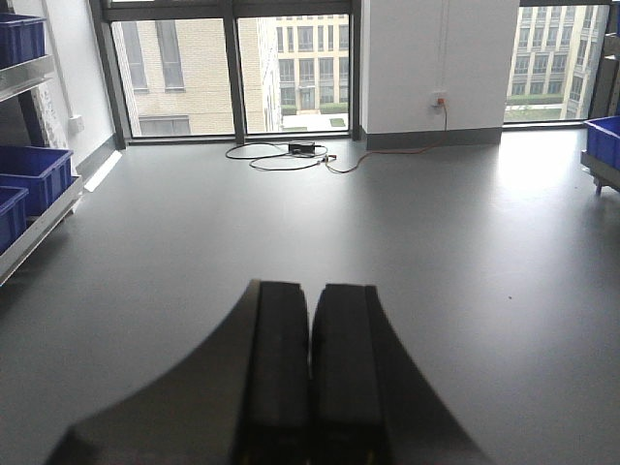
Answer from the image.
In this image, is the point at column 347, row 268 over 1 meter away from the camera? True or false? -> True
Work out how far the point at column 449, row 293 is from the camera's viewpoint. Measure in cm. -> Roughly 169.0 centimeters
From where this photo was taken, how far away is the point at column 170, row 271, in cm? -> Roughly 187.1 centimeters
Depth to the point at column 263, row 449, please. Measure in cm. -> Roughly 7.7 centimeters
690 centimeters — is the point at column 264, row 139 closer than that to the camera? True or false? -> True
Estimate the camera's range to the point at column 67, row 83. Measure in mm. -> Roughly 2796 millimeters
